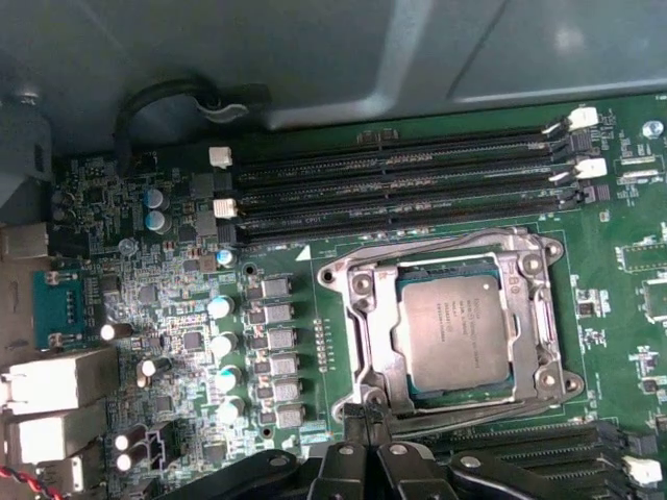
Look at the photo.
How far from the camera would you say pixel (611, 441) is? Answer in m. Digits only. 0.157
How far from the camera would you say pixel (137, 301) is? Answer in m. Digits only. 0.170
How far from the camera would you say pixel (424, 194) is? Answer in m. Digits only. 0.172
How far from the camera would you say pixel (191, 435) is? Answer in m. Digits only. 0.167
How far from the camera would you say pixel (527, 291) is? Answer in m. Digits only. 0.164
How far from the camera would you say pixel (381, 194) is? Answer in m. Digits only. 0.172
